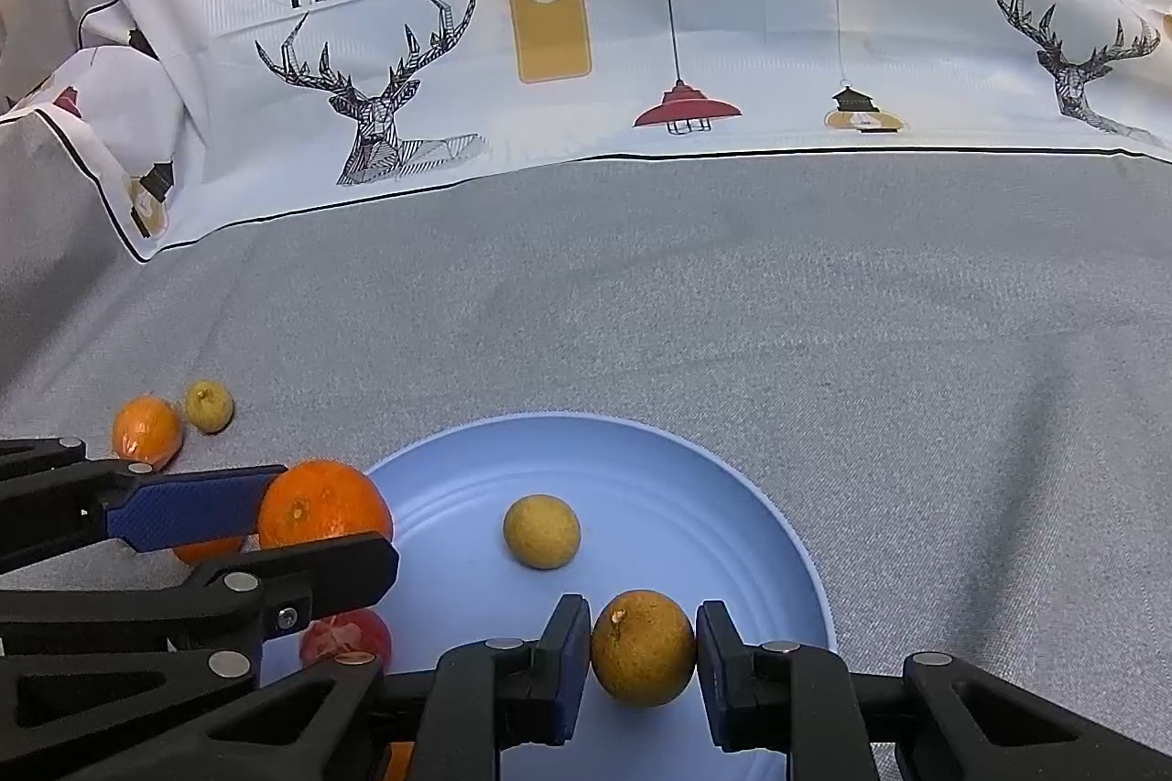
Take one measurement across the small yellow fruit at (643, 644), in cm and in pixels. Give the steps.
True size ~ 2.4 cm
Edges: (643, 590), (643, 707)
Size in pixels = 707 - 590 = 117 px
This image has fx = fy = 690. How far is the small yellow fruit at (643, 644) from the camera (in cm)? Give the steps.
Depth = focal length * true size / size in pixels = 690 * 2.4 / 117 = 14.2 cm
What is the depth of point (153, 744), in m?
0.058
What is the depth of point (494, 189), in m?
0.435
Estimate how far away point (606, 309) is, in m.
0.349
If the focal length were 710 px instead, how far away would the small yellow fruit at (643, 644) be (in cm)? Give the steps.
Depth = focal length * true size / size in pixels = 710 * 2.4 / 117 = 14.6 cm
